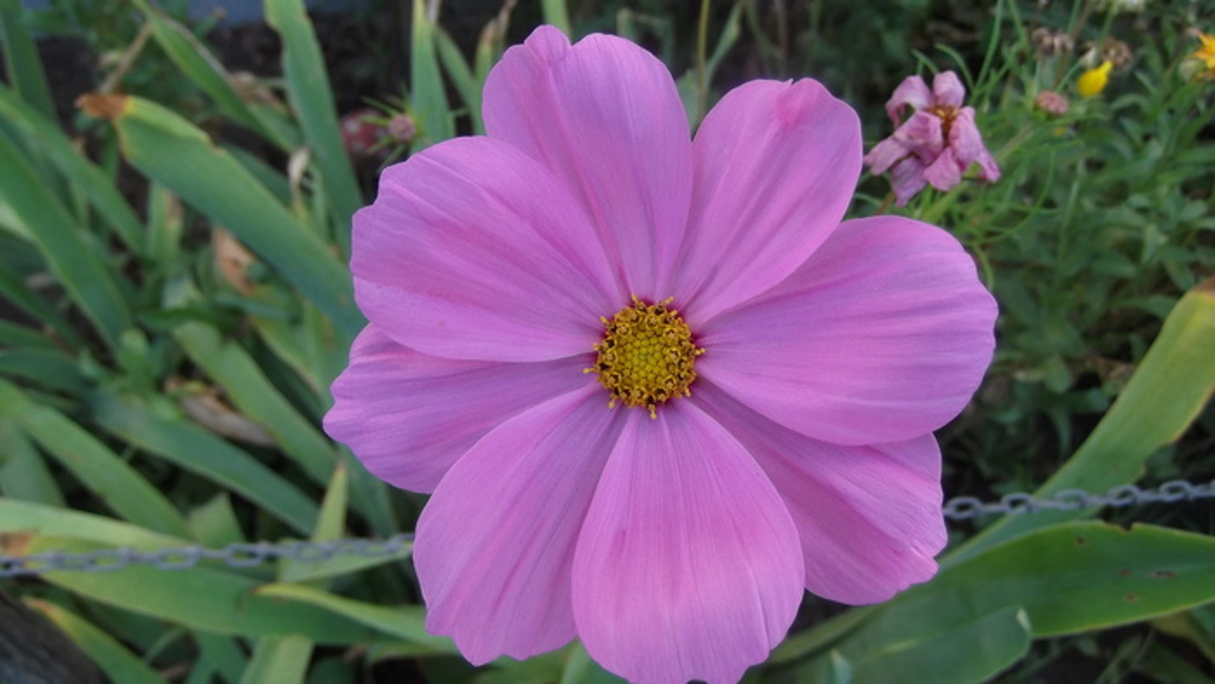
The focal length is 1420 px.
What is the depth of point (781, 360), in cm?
18.9
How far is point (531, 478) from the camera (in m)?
0.19
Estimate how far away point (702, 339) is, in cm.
20.0
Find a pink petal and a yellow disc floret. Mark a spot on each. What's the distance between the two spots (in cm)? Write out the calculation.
Pink petal: at (860, 335), depth ≈ 18.0 cm
Yellow disc floret: at (646, 356), depth ≈ 19.8 cm
Offset in the image plane ≈ 2.7 cm
Depth offset = 19.8 - 18.0 = 1.8 cm
Total distance = √(offset in the image plane² + depth offset²) = √(2.7² + 1.8²) = 3.2 cm
